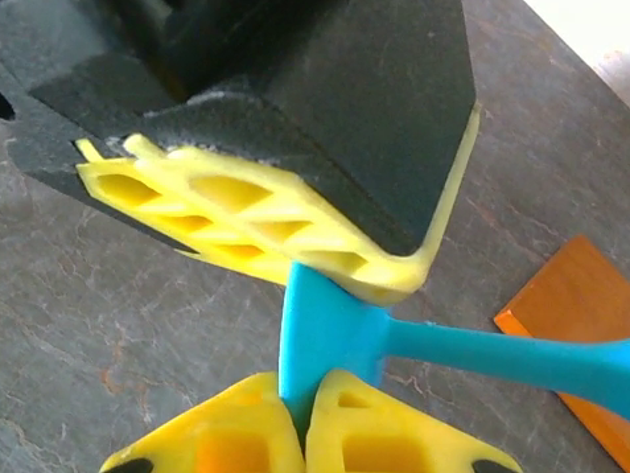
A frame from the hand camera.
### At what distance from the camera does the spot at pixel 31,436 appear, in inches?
Around 9.7 inches.

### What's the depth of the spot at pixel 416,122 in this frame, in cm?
It's about 6.8 centimeters away.

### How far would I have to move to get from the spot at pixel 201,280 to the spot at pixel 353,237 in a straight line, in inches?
roughly 10.1 inches

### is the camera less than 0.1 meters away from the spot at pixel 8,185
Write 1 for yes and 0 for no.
0

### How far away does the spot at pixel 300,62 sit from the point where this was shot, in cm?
Around 5.0 centimeters.

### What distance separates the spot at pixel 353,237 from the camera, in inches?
About 2.7 inches from the camera.

